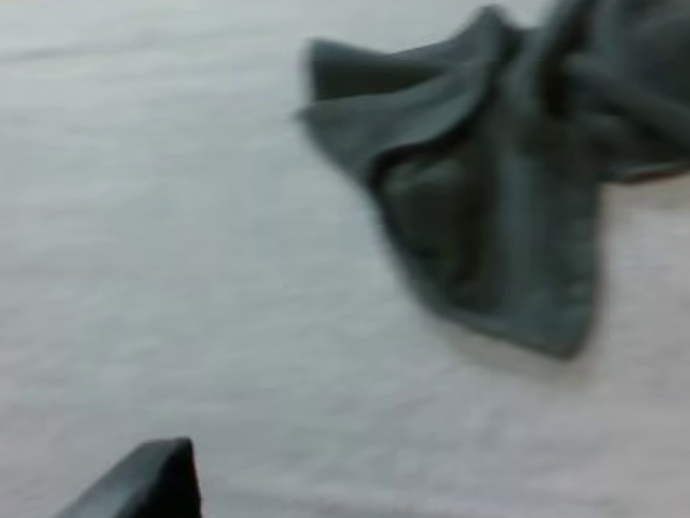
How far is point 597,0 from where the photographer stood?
63.2 centimetres

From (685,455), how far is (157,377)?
0.29 metres

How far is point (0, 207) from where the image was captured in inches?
28.77

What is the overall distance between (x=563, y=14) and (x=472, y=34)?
0.212ft

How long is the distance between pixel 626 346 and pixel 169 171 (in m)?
0.34

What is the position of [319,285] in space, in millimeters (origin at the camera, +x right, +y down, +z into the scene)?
(-14, 15, 589)

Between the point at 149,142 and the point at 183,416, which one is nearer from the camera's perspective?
the point at 183,416

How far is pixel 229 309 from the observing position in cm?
59.9

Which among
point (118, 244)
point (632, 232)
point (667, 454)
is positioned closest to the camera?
point (667, 454)

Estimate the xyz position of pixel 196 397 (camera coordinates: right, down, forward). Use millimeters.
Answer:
(-79, 75, 563)

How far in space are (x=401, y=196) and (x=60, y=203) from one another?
26.1 centimetres

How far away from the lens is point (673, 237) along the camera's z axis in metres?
0.53

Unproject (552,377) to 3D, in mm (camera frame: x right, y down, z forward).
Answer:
(101, 58, 500)

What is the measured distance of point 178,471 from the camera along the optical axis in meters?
0.11

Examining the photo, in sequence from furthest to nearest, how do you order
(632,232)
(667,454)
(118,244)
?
(118,244) → (632,232) → (667,454)

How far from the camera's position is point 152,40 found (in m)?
0.82

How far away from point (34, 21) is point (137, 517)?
856 mm

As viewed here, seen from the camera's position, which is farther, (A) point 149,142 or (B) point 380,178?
(A) point 149,142

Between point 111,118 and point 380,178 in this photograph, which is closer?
point 380,178

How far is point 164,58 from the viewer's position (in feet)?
2.60

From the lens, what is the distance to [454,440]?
0.49 metres

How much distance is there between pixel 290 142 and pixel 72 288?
0.17m

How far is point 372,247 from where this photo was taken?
59.6cm
